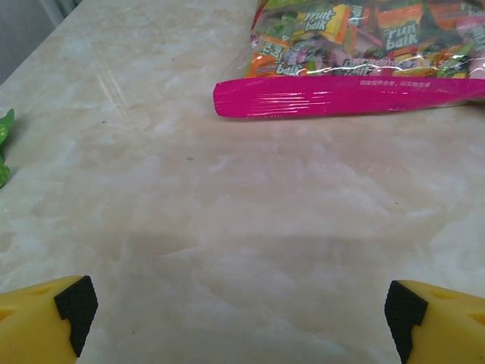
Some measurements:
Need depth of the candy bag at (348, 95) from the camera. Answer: Approximately 182 mm.
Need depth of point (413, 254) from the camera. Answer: Approximately 147 mm.
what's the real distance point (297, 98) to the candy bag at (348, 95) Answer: Approximately 32 mm.
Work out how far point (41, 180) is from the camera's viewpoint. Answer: Approximately 202 mm.
